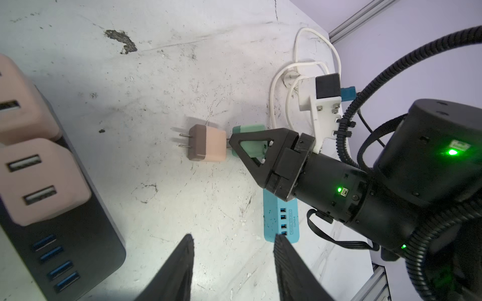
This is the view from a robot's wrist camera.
**Where does the blue power strip sit, left or right, with respect to the gripper? Reply in plain English.**
I'm going with right.

**Could you estimate how far the blue power strip is from the camera? Reply in plain English.**
25.7 centimetres from the camera.

